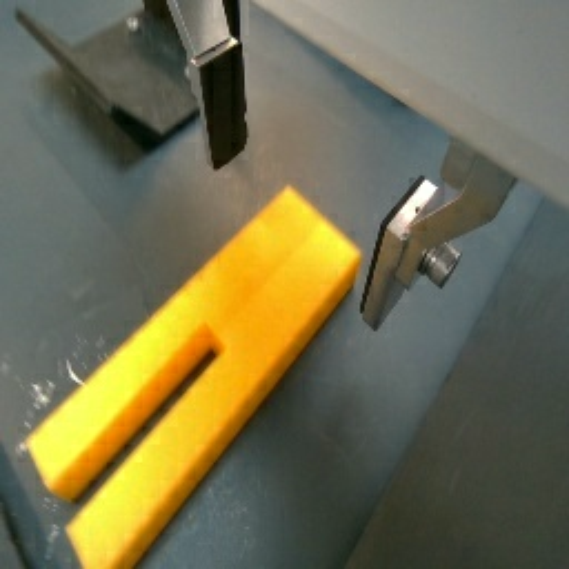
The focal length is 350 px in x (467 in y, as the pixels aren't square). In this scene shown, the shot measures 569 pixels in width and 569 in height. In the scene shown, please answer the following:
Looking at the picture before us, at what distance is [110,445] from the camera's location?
14.0 cm

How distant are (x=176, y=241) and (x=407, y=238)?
13.7 cm

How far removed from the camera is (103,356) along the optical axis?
0.171 metres

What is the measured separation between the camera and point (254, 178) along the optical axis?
0.227m

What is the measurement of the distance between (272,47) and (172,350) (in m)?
0.230

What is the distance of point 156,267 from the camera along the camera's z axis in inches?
7.66

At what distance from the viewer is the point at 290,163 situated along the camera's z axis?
23.4cm

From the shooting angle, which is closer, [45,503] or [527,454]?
[527,454]

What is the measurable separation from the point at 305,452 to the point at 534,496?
82mm

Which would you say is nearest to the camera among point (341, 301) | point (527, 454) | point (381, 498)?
point (527, 454)

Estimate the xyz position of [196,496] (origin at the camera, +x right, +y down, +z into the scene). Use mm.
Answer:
(-34, 67, 145)

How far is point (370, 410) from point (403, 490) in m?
0.032

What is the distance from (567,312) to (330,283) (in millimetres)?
100

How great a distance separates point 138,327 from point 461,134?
0.523 feet

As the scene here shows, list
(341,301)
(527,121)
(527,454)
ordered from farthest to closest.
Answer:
(341,301) > (527,454) > (527,121)

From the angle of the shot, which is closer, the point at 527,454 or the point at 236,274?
the point at 527,454

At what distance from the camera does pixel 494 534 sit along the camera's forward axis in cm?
10.4

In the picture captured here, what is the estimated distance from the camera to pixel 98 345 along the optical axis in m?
0.173

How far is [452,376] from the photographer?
0.160m

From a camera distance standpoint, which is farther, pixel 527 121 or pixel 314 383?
pixel 314 383

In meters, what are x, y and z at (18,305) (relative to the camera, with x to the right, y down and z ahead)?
(-0.138, 0.008, 0.182)

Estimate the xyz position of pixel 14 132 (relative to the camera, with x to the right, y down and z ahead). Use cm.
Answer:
(-18.6, -8.1, 24.3)

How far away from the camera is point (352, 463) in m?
0.152
